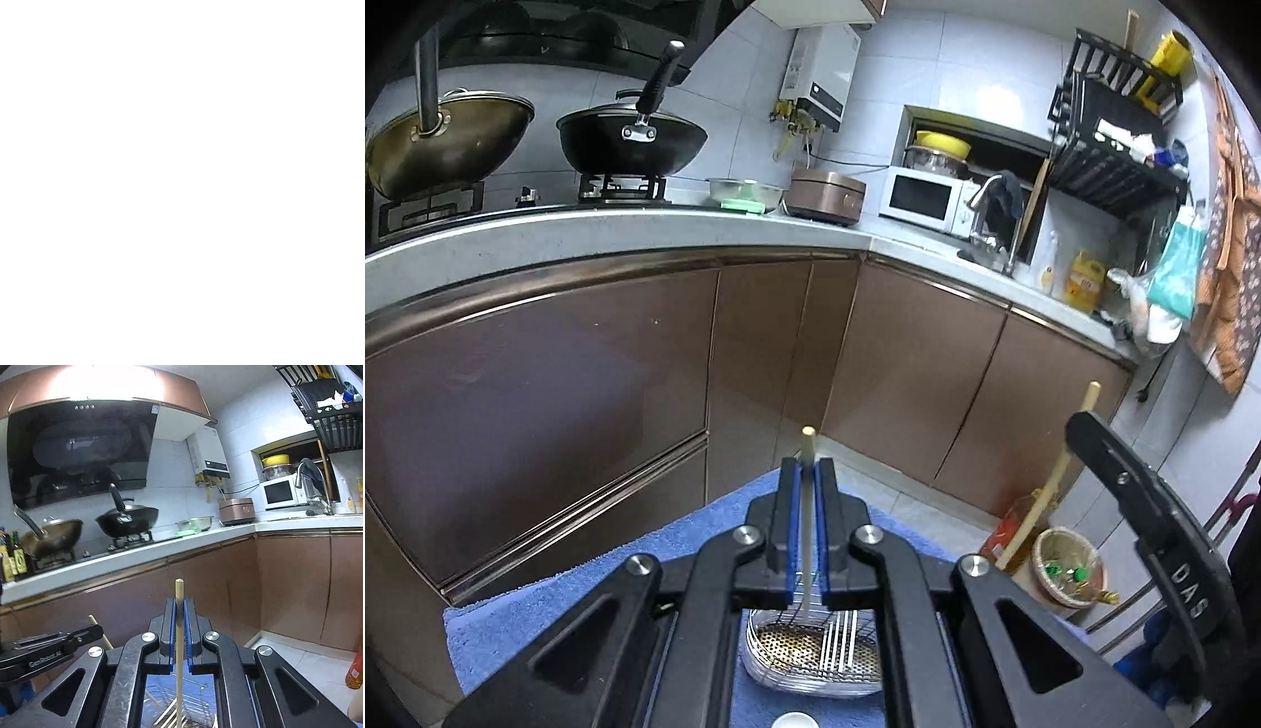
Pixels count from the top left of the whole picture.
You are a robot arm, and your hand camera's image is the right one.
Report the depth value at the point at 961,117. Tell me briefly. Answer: The point at 961,117 is at a depth of 1.110 meters.
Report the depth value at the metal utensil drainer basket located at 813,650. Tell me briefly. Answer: The metal utensil drainer basket located at 813,650 is at a depth of 0.263 meters.
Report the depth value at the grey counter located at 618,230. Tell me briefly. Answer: The grey counter located at 618,230 is at a depth of 0.305 meters.
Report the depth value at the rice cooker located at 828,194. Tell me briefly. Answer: The rice cooker located at 828,194 is at a depth of 1.189 meters.
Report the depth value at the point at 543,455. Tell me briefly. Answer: The point at 543,455 is at a depth of 0.320 meters.
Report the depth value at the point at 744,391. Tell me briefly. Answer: The point at 744,391 is at a depth of 0.701 meters.
